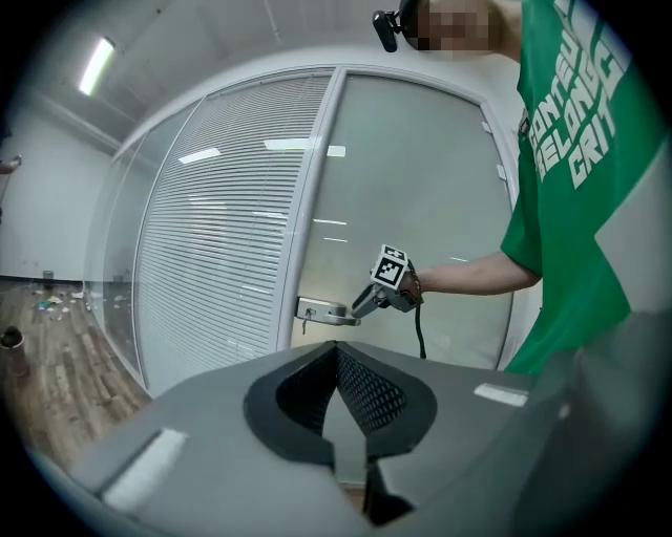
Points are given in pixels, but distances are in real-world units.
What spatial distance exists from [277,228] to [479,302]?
0.746 metres

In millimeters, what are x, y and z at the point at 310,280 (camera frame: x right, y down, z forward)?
(-87, 50, 517)

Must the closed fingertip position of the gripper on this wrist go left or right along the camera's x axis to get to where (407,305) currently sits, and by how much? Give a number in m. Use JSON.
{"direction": "right", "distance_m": 0.171}

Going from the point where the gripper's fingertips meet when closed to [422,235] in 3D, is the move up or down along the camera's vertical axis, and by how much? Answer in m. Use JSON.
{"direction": "up", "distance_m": 0.154}

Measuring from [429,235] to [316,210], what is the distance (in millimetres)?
396

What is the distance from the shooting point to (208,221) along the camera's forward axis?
532 millimetres

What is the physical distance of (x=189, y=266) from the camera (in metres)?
0.528

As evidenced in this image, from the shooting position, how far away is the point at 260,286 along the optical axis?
494mm

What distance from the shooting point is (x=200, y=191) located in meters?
0.549

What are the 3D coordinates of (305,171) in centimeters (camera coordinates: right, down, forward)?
(-10.9, -32.8, 50.0)

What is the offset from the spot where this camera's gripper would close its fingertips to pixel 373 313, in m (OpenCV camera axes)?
(0.109, 0.099, 0.379)

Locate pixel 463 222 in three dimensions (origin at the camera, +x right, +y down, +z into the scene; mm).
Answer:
(455, -153, 470)

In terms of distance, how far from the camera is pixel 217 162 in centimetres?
55.2

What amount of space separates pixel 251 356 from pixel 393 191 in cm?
77.2

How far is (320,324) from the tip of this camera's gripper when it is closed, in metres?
0.421

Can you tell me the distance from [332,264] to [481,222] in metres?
0.577

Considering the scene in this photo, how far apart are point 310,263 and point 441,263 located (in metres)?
0.439

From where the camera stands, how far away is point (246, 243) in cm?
50.9

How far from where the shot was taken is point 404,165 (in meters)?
0.508

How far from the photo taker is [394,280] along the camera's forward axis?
1.156 ft

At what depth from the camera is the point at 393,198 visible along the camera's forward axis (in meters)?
0.506

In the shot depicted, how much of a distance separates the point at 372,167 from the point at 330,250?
13.59 inches
